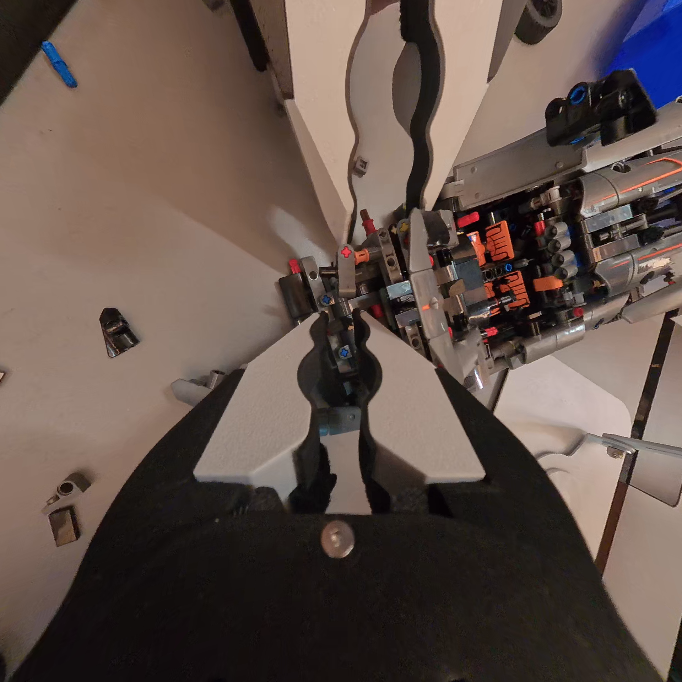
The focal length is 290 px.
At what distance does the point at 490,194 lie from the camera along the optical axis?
0.157 meters

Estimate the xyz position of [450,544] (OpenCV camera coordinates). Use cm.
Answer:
(1.9, 3.5, 4.9)

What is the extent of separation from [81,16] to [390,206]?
0.587 ft

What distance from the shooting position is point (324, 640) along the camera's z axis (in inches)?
1.54

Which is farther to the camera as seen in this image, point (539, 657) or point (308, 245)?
point (308, 245)

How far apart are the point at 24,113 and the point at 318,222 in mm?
141

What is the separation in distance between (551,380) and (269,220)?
0.827 feet

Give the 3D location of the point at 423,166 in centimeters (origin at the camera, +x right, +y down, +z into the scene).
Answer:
(3.6, -7.6, 12.5)

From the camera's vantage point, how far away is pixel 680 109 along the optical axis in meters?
0.161

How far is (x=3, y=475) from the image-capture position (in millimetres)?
129

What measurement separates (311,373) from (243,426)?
32 mm

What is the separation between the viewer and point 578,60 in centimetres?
25.1

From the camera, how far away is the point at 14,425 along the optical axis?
0.131m

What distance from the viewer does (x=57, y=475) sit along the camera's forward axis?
0.446 feet

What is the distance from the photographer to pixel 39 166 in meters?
0.132

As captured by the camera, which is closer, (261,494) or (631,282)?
(261,494)

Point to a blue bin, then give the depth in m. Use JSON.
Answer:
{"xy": [649, 48], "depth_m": 0.221}

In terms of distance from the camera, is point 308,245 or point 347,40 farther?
point 308,245
